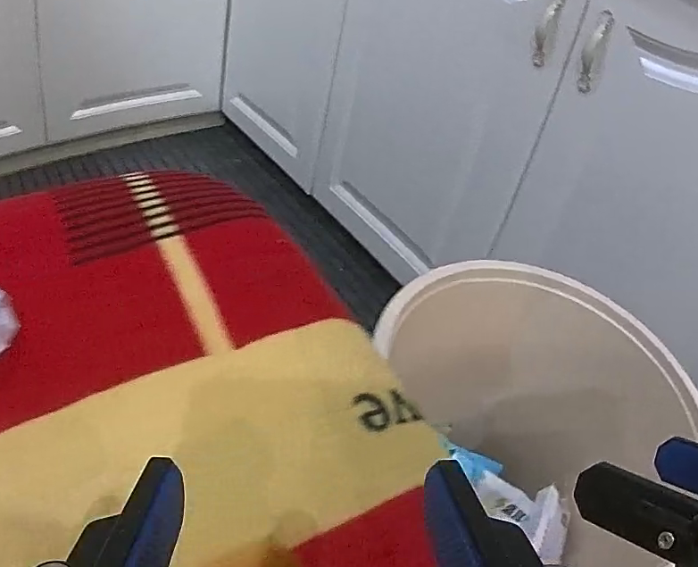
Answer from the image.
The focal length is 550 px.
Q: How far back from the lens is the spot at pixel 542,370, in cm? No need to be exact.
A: 46 cm
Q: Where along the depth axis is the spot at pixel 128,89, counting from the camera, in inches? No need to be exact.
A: 47 in
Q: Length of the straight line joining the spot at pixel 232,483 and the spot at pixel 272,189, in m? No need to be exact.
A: 1.09 m
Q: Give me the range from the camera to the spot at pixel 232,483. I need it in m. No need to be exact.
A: 0.17 m
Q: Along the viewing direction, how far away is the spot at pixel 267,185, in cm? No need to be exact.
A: 123 cm
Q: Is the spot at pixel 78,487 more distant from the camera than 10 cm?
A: yes
